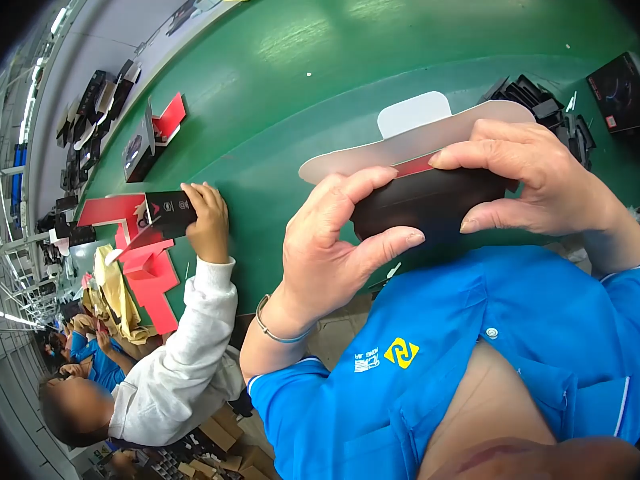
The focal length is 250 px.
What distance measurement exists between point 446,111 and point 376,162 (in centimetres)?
5.4

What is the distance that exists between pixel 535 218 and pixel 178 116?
2.097 feet

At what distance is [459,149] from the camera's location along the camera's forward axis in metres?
0.111

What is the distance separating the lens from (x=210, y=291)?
36.3 cm

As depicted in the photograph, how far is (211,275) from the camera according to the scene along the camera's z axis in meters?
0.362

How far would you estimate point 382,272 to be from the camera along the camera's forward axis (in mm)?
342

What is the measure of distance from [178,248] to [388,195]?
510 millimetres

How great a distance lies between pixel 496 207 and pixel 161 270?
64.9cm

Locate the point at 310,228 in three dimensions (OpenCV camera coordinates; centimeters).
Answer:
(-0.6, -0.6, 14.2)

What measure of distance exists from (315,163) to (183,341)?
15.69 inches

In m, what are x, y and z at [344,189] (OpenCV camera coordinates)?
(0.014, -0.029, 0.138)

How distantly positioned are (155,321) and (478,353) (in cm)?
78.2

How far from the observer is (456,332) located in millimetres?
177

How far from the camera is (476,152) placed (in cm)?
10.3

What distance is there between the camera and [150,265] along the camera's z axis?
538mm

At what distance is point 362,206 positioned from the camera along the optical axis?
160 mm

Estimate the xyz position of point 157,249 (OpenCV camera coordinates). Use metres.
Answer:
(-0.405, 0.018, 0.515)

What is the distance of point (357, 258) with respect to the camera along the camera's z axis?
15.8 centimetres
